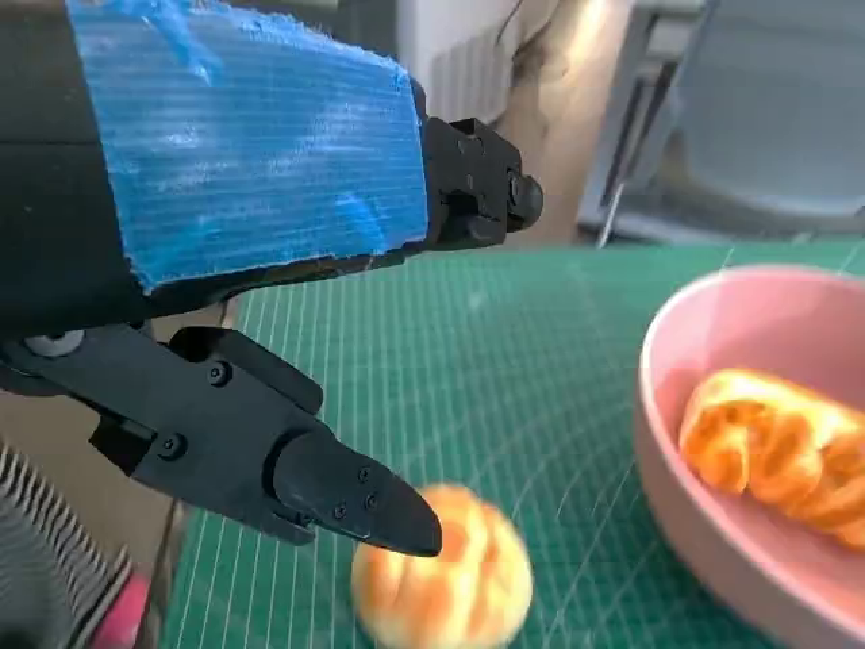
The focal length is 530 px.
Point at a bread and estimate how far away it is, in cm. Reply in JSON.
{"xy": [464, 598], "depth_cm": 21.1}
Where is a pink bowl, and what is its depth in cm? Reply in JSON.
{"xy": [788, 321], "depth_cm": 30.2}
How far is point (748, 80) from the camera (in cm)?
85.1
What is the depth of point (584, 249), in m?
0.449
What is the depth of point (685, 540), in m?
0.215
